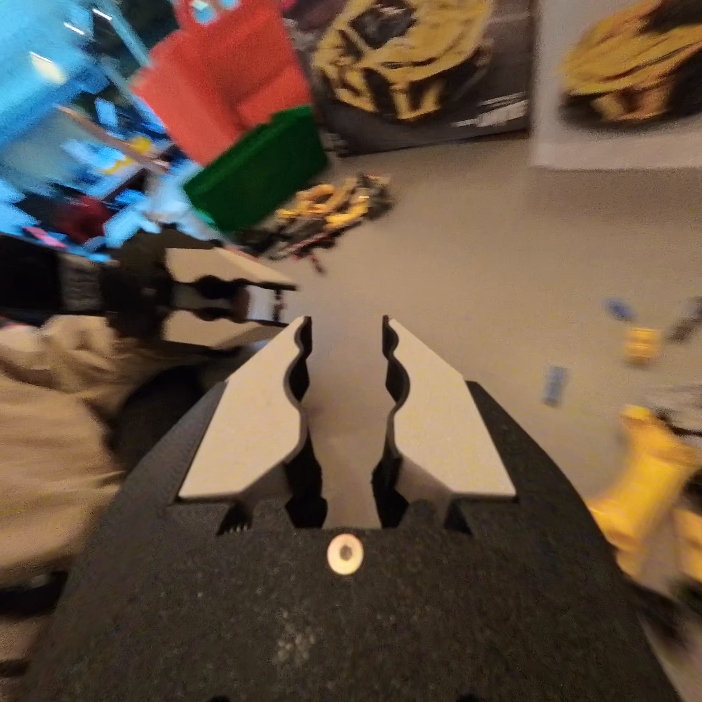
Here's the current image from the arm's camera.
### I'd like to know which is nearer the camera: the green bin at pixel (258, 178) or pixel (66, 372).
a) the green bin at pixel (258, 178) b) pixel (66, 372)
b

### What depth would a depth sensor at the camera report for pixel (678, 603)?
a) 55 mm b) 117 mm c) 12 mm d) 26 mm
b

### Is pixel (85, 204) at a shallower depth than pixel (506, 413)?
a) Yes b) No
b

